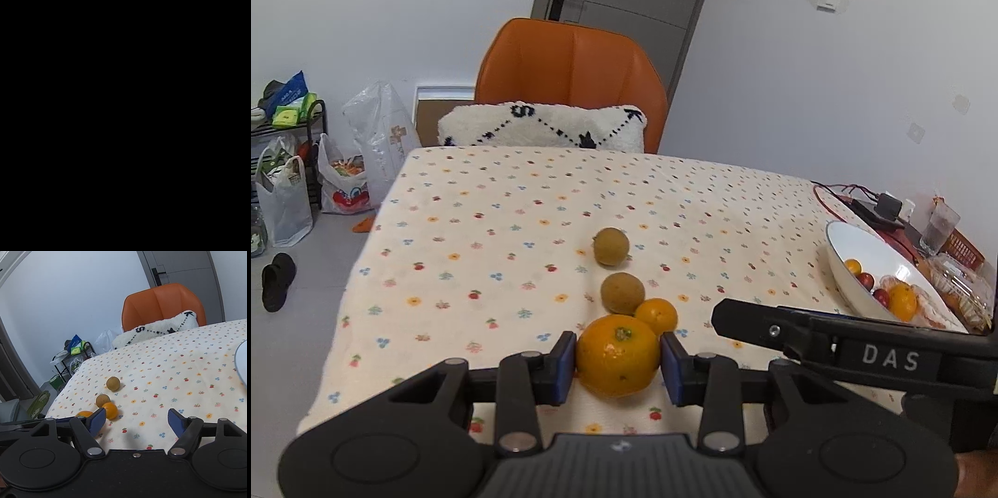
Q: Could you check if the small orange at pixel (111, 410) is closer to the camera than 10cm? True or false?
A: false
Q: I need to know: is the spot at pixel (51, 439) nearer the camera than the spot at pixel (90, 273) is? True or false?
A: true
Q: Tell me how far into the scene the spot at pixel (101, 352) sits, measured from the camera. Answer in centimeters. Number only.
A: 200.1
